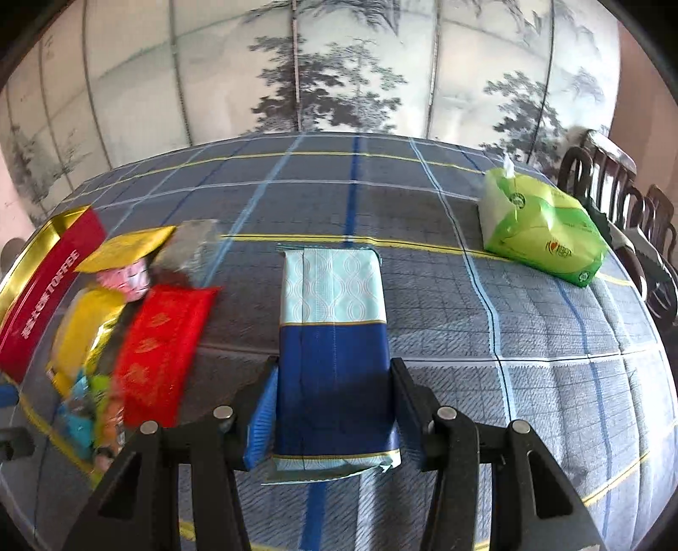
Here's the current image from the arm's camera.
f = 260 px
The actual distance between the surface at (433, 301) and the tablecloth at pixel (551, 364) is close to 10.1 cm.
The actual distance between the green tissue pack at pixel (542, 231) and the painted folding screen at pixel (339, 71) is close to 86.6 cm.
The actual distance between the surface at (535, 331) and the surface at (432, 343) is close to 8.8 cm.
